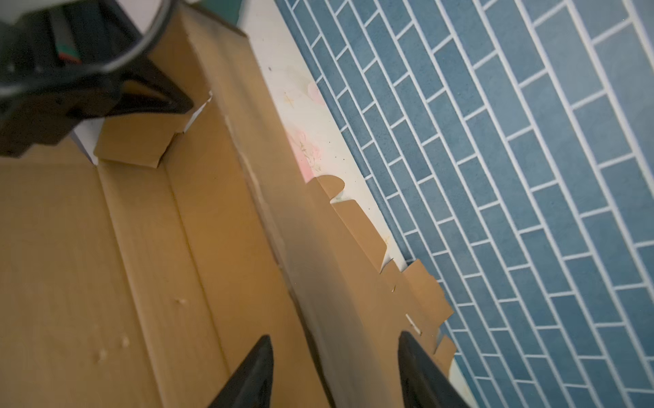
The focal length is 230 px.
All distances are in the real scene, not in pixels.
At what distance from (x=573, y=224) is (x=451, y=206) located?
0.598ft

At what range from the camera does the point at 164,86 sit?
151 millimetres

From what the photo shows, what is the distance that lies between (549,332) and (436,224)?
0.280m

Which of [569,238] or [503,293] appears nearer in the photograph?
[569,238]

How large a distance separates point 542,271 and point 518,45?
14.23 inches

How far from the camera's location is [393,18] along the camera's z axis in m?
0.430

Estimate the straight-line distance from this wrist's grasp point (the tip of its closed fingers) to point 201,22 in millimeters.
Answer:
171

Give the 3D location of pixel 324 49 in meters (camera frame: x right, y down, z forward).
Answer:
(-0.019, -0.351, 0.526)

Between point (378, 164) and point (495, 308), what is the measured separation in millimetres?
381

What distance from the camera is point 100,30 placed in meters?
0.109

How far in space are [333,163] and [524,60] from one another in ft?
1.100

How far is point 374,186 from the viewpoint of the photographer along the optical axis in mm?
562

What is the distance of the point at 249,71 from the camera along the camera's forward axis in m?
0.147

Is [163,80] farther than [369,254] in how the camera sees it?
No

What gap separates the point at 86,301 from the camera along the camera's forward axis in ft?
0.553

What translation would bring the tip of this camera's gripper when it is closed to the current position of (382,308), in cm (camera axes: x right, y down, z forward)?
(9.2, 11.1, 32.3)

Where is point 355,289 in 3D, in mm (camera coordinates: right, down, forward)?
(39, 120, 385)

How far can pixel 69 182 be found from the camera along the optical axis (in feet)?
0.600

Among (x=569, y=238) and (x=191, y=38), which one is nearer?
(x=191, y=38)

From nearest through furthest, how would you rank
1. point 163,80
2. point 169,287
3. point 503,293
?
1. point 163,80
2. point 169,287
3. point 503,293

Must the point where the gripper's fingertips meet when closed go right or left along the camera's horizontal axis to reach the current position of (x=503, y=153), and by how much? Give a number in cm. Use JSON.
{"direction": "right", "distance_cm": 29.8}

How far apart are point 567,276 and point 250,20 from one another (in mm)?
717

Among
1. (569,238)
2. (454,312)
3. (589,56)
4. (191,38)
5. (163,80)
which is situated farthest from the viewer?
(454,312)

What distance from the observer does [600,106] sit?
32.4 centimetres

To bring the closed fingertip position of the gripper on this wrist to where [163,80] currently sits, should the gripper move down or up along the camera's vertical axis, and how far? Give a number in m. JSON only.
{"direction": "up", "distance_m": 0.130}

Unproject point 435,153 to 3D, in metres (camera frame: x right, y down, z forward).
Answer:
(0.206, -0.112, 0.461)

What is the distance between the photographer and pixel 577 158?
35.3cm
